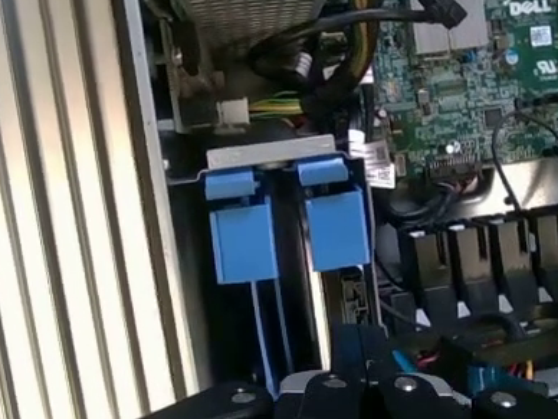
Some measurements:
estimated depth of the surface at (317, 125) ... 289 mm
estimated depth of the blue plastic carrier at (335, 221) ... 200 mm
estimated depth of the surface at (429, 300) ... 268 mm
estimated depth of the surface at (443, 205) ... 330 mm
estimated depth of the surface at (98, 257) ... 358 mm
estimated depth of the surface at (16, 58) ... 342 mm
